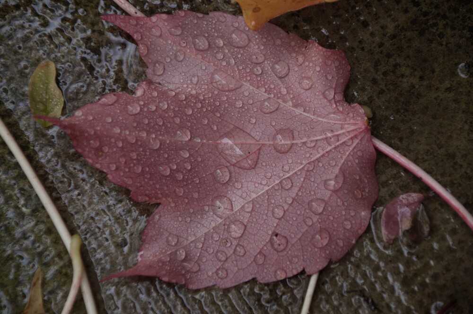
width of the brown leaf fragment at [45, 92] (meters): 0.011
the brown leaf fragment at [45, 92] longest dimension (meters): 0.021
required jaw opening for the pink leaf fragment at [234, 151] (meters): 0.091
